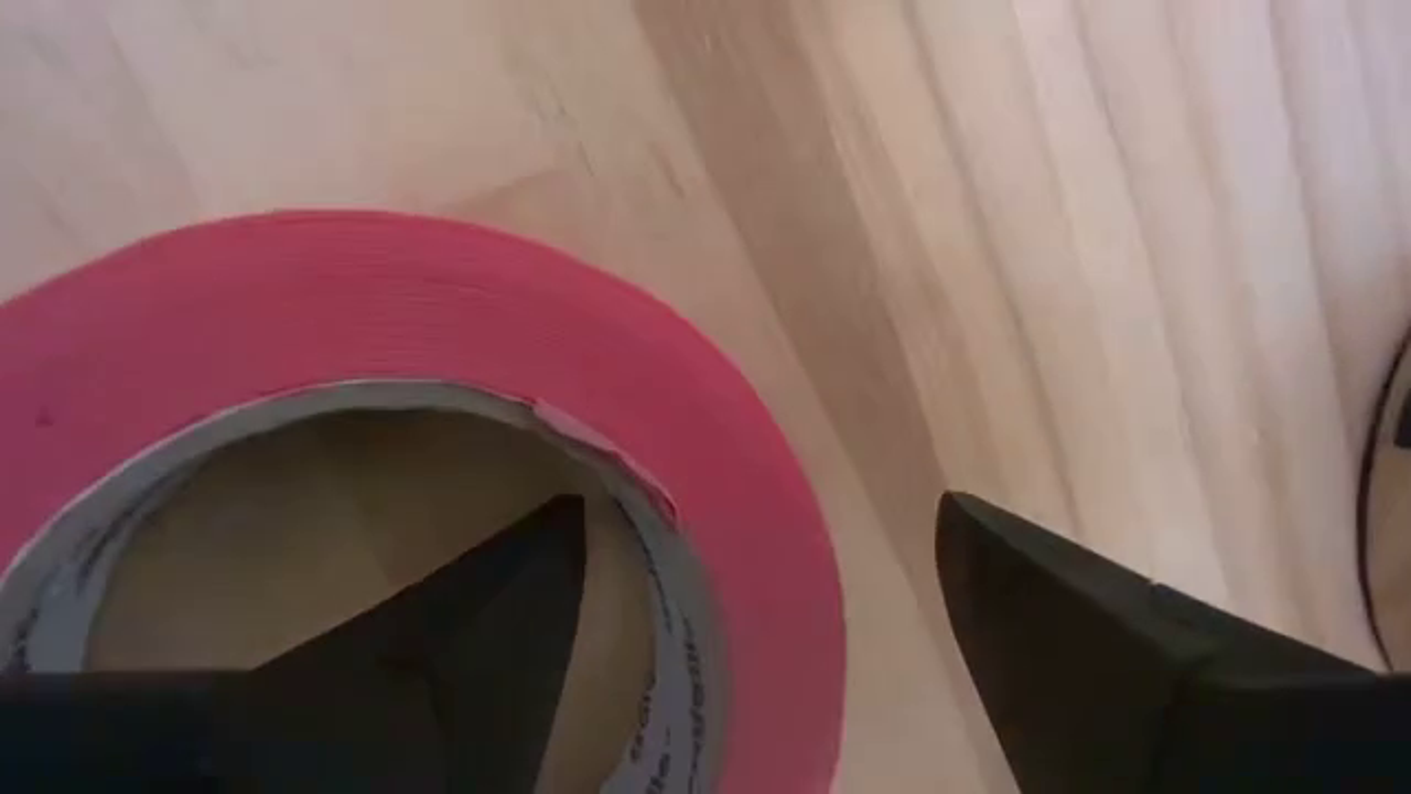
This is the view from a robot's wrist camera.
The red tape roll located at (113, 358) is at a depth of 70 millimetres.
